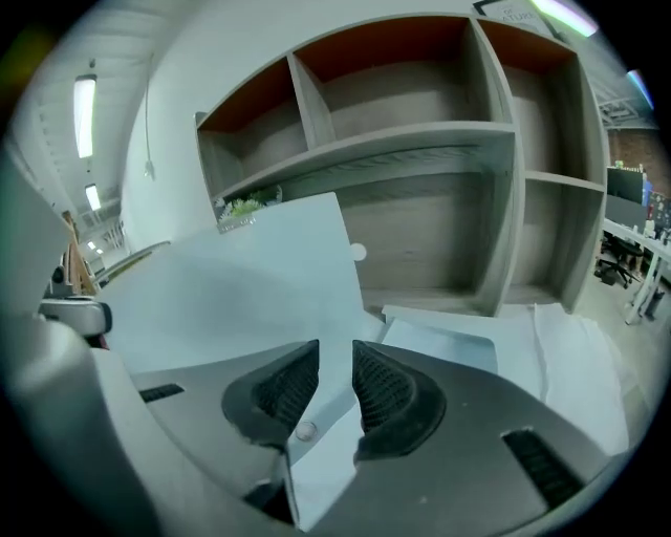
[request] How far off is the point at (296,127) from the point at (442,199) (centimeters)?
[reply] ~38.0 centimeters
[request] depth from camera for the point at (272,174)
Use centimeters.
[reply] 26.2 centimeters.
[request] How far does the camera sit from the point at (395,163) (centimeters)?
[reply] The camera is 27.6 centimeters from the point at (395,163).
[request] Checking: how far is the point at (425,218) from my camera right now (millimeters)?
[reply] Close to 317 millimeters.
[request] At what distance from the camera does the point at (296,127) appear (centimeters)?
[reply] The point at (296,127) sits about 30.6 centimeters away.
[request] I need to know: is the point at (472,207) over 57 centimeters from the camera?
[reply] No.
